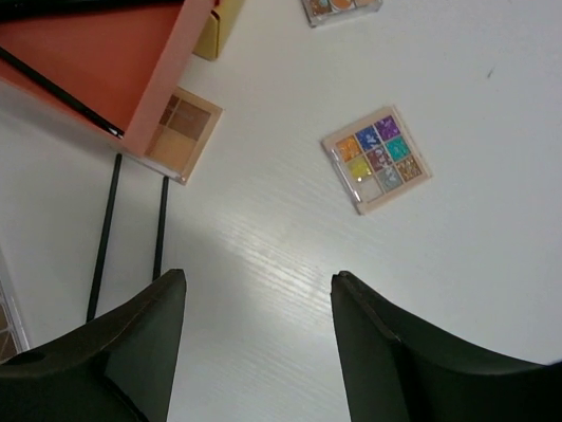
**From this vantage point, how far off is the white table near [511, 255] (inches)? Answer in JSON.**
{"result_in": 14.4}

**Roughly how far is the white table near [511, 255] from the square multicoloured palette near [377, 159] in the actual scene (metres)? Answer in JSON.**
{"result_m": 0.146}

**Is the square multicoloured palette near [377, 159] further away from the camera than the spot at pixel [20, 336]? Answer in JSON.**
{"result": true}

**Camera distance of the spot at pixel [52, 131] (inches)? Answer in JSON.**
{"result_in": 12.4}

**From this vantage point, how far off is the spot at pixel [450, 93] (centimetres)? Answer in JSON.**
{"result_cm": 37.3}

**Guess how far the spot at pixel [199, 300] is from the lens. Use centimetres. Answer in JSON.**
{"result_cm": 32.0}

